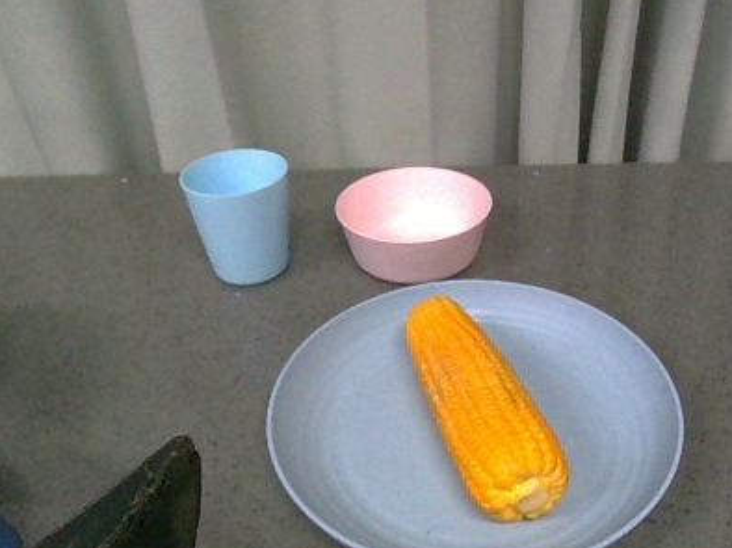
Operator: Estimate the distance from the camera to the grey plate. Answer in cm.
Robot: approximately 40.4 centimeters
Operator: Determine whether the pale blue cup is narrower than 13 centimeters. Return a boolean.
Robot: true
Operator: Please estimate the real-world length of the pale blue cup, taking its longest visible dimension. Answer in cm.
Robot: approximately 10.3 centimeters
Operator: If you measured straight from the grey plate located at (350, 448) to the pale blue cup located at (238, 212) with a ruler, what would you get in cm?
Robot: approximately 19.6 centimeters
Operator: Estimate how far from the lens the pale blue cup is. Answer in cm.
Robot: approximately 50.8 centimeters
